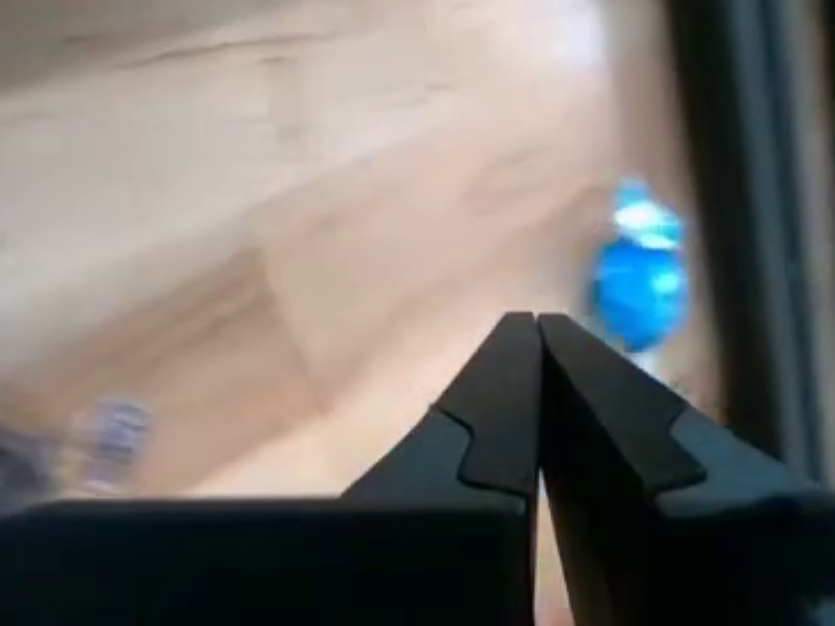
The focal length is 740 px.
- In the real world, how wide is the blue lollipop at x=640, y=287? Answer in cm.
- 2.0 centimeters
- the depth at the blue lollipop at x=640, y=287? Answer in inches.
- 6.5 inches
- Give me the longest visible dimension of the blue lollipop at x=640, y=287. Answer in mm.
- 39 millimeters
